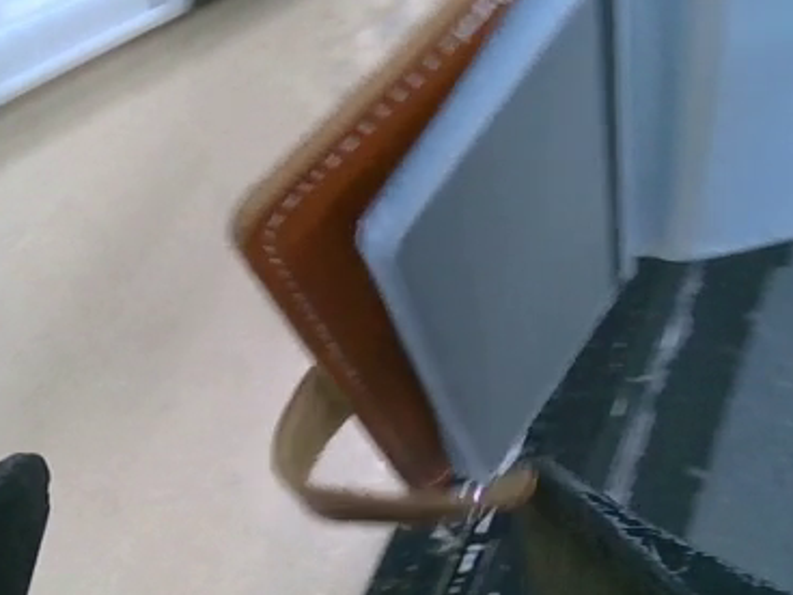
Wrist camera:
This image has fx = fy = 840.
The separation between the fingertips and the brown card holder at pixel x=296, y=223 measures 0.060m.
